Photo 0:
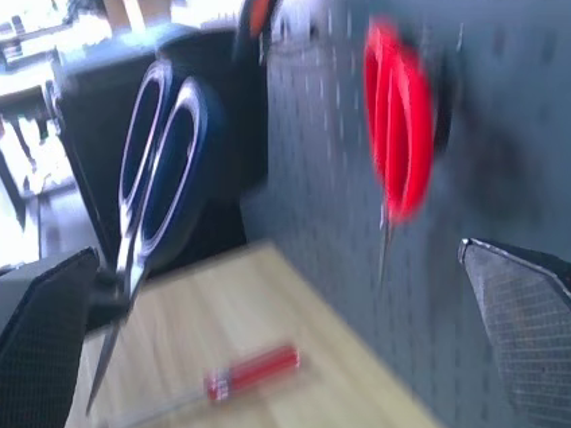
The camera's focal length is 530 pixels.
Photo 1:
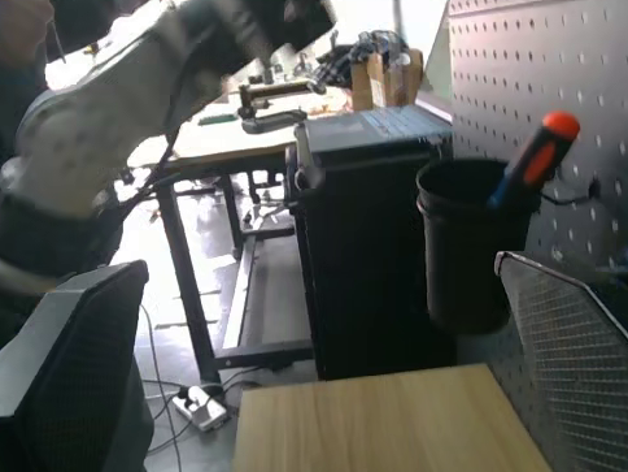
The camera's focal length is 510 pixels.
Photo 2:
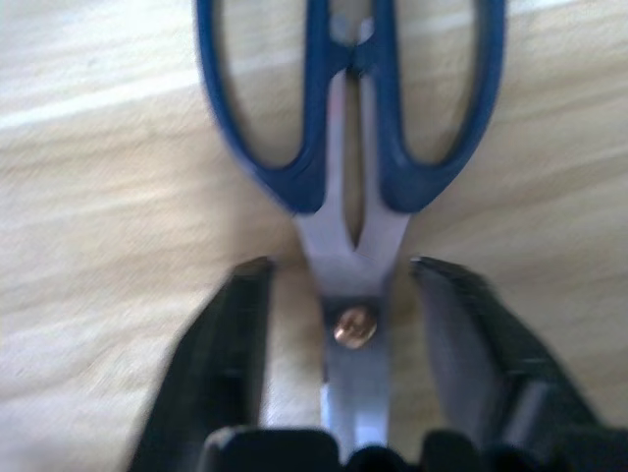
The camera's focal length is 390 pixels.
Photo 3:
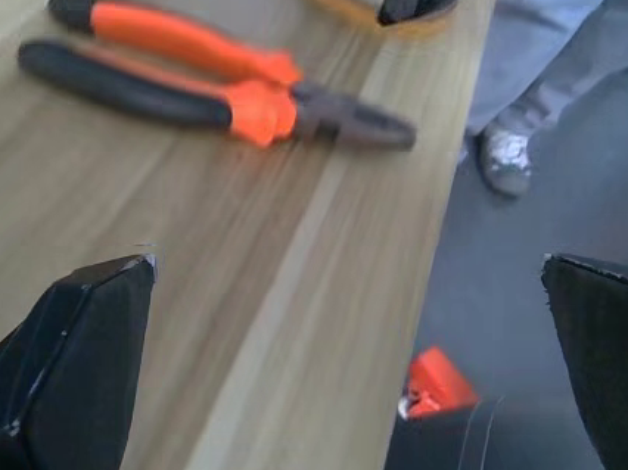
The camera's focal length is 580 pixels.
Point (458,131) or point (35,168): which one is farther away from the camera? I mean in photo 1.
I'd go with point (458,131).

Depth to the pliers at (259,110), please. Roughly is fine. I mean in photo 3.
About 220 millimeters.

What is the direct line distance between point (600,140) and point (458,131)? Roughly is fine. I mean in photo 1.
About 284 millimeters apart.

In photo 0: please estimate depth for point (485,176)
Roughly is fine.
It's about 258 millimeters away.

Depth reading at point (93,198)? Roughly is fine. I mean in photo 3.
193 millimeters, roughly.

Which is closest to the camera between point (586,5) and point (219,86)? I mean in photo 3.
Point (219,86) is nearer the lens.

